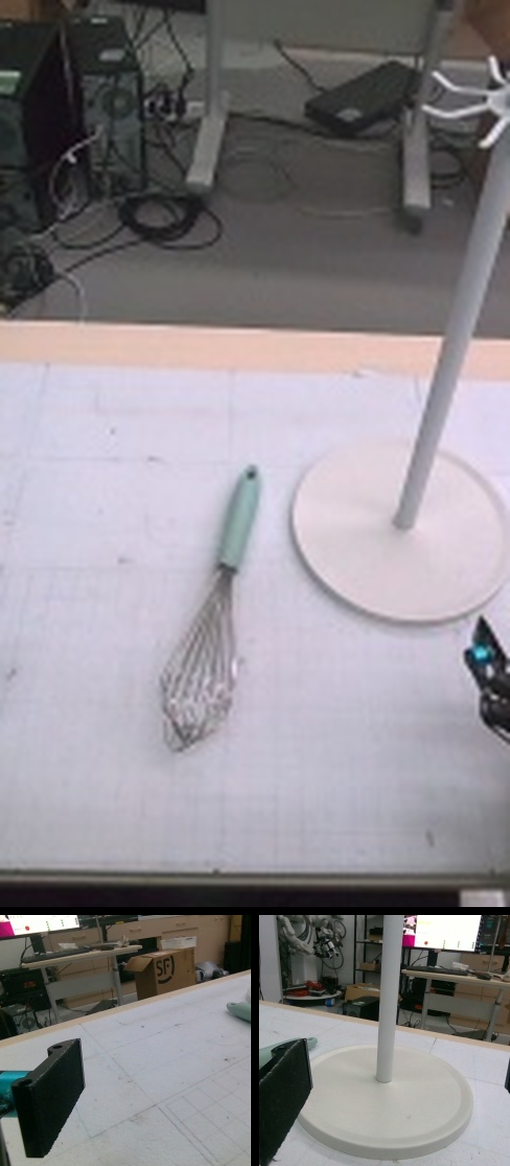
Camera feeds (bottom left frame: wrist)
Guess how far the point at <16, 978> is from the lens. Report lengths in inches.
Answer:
98.8
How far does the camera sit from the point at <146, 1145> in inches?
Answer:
6.9
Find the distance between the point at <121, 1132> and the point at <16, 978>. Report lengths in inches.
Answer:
105.7
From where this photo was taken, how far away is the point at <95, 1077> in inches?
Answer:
10.6
